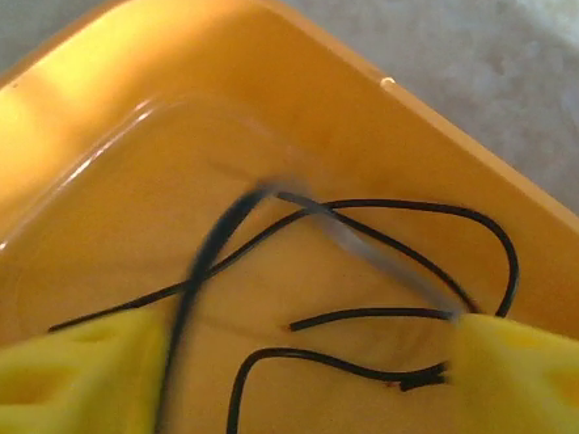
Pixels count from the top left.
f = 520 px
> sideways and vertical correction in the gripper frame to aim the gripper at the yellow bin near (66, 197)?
Move the gripper 0.095 m to the left and 0.034 m down.
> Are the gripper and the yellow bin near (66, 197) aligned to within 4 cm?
No.
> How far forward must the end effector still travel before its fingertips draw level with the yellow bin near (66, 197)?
0.105 m along the approach axis.
